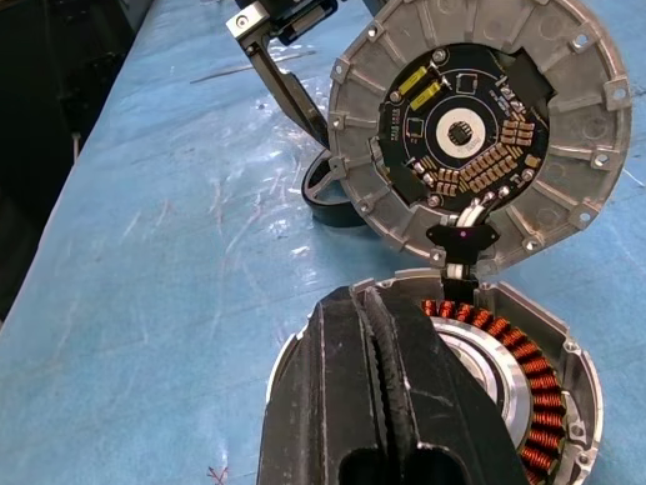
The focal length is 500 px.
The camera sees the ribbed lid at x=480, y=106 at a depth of sixteen centimetres.
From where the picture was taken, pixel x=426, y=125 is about seventeen centimetres away.
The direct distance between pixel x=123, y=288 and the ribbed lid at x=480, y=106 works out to twenty-one centimetres.
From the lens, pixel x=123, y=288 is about twenty-seven centimetres away.
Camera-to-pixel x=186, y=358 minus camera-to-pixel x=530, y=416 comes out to eight centimetres.
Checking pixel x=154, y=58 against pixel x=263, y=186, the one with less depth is pixel x=263, y=186.
